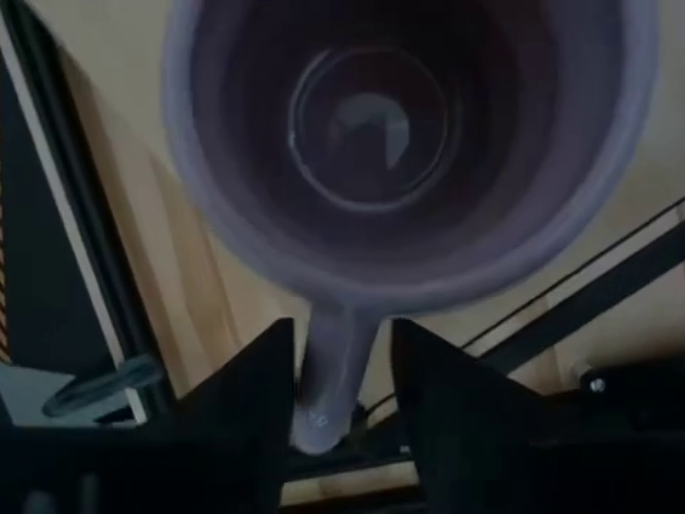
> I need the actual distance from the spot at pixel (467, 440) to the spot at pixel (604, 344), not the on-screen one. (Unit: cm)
Estimated: 31.2 cm.
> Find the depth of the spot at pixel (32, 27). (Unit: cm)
29.4 cm or so.
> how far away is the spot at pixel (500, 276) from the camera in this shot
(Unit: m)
I'd estimate 0.071 m.
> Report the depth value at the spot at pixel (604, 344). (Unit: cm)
33.4 cm.
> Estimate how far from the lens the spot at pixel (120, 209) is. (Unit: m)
About 0.319 m from the camera.
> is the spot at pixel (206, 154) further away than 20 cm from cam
No
